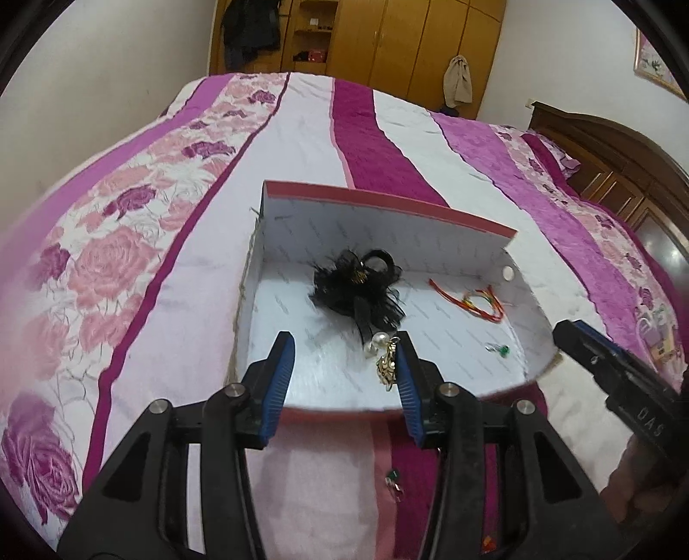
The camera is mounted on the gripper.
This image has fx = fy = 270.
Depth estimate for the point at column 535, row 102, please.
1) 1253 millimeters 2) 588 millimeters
1)
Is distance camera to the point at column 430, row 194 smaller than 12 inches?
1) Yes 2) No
2)
